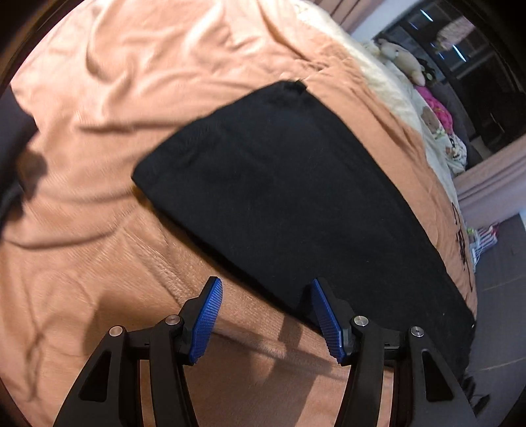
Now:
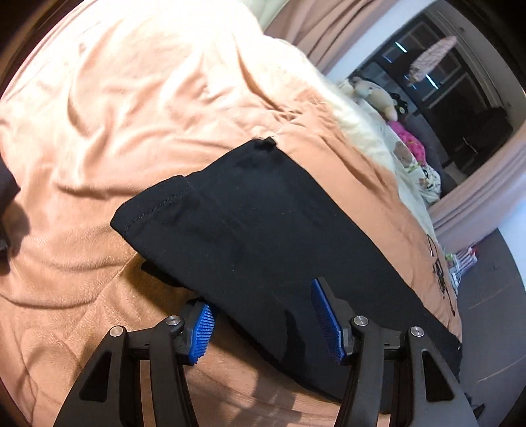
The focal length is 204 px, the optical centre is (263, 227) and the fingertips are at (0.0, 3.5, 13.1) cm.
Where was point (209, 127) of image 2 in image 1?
[237, 71]
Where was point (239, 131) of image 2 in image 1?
[267, 76]
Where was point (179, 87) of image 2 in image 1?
[203, 35]
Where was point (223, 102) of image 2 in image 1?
[248, 49]
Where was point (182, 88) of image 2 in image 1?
[206, 37]
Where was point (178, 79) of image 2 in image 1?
[201, 28]
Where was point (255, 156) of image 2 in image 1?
[285, 97]
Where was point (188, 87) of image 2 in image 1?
[212, 35]
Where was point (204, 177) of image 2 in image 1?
[235, 111]
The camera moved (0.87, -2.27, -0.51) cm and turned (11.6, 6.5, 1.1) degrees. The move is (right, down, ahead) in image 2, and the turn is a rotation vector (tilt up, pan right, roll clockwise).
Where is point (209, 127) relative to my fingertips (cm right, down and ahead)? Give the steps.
Same point in image 1: (237, 71)
Lens distortion: too large to triangulate
Depth by eye ≈ 23.1 cm
Right of the camera ≈ -6.9 cm
Down from the camera ≈ -12.8 cm
Offset = (right, down, depth) - fingertips = (-6.9, -12.8, 23.1) - (0.0, 3.5, 13.1) = (-6.9, -16.3, 10.0) cm
Between the fingers? no
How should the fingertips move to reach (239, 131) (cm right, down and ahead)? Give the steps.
Same point in image 1: (267, 76)
Lens distortion: too large to triangulate
Depth by eye ≈ 25.9 cm
Right of the camera ≈ -3.4 cm
Down from the camera ≈ -13.2 cm
Offset = (right, down, depth) - fingertips = (-3.4, -13.2, 25.9) - (0.0, 3.5, 13.1) = (-3.4, -16.7, 12.8) cm
Between the fingers? no
